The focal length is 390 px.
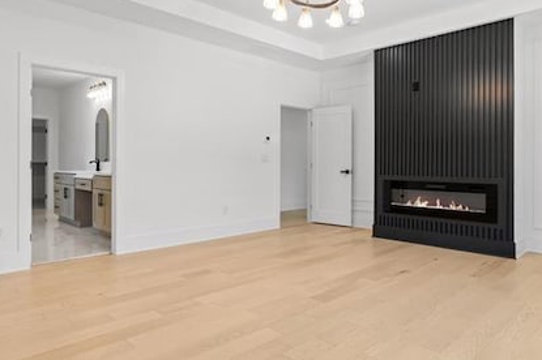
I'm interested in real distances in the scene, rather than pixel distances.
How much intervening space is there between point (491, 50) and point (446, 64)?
596mm

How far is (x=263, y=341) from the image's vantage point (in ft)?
8.14

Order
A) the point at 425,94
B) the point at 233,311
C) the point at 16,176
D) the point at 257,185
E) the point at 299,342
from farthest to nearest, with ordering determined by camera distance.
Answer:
the point at 257,185 → the point at 425,94 → the point at 16,176 → the point at 233,311 → the point at 299,342

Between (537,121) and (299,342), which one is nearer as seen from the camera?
(299,342)

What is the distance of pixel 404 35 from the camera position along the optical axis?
5.42 metres

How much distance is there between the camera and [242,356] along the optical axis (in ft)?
7.53

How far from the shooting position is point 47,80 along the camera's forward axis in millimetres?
8416

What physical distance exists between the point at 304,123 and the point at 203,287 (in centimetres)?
635

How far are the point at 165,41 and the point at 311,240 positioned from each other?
3439 millimetres

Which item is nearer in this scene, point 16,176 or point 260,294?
point 260,294

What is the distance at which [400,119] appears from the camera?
564 cm

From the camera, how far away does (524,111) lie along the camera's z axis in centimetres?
466

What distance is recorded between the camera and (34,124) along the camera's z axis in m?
11.1

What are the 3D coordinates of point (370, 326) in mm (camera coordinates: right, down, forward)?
(687, 1005, 2642)

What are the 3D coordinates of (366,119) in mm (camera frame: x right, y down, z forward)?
(1707, -1081, 6750)

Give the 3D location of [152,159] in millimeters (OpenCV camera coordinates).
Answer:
(-1543, -273, 5277)

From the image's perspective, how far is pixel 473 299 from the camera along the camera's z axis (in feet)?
10.2

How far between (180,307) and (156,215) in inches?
94.7

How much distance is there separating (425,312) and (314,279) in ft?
3.78

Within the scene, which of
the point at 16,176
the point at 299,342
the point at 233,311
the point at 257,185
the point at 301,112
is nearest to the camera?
the point at 299,342

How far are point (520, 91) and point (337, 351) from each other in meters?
4.05

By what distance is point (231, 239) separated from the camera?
589 cm

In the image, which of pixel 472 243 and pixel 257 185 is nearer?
pixel 472 243
